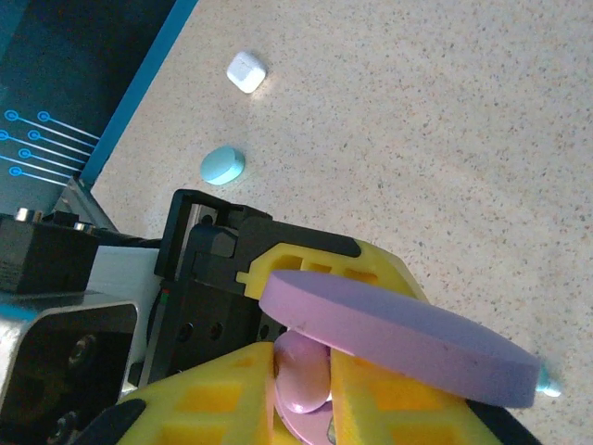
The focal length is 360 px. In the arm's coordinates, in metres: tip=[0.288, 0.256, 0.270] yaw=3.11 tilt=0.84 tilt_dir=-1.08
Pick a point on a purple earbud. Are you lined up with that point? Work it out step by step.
Purple earbud: at (301, 369)
Going straight down, the gripper lands at: (303, 361)
Error right in the image ≈ 0.000 m
Error up in the image ≈ -0.002 m
Image right, in the arm's axes = (cos(yaw), sin(yaw)) = (cos(3.11), sin(3.11)) = (-1.000, 0.032)
Image up, in the arm's axes = (-sin(yaw), cos(yaw)) = (-0.032, -1.000)
Move = error right * image right + error up * image up = 0.000 * (-1.000, 0.032) + (-0.002) * (-0.032, -1.000) = (0.000, 0.002) m
Target = tip + move = (0.288, 0.256) + (0.000, 0.002) = (0.288, 0.258) m
Distance to move = sqrt(0.000^2 + 0.002^2) = 0.002 m
Lined up (within 0.02 m)? 0.002 < 0.02, so yes
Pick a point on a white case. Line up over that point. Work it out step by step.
White case: at (246, 71)
Going straight down, the gripper lands at: (303, 361)
Error right in the image ≈ -0.209 m
Error up in the image ≈ 0.319 m
Image right, in the arm's axes = (cos(yaw), sin(yaw)) = (cos(3.11), sin(3.11)) = (-1.000, 0.032)
Image up, in the arm's axes = (-sin(yaw), cos(yaw)) = (-0.032, -1.000)
Move = error right * image right + error up * image up = -0.209 * (-1.000, 0.032) + 0.319 * (-0.032, -1.000) = (0.199, -0.326) m
Target = tip + move = (0.288, 0.256) + (0.199, -0.326) = (0.487, -0.070) m
Distance to move = sqrt(0.199^2 + (-0.326)^2) = 0.382 m
Lined up already (within 0.02 m)? 0.382 >= 0.02, so no
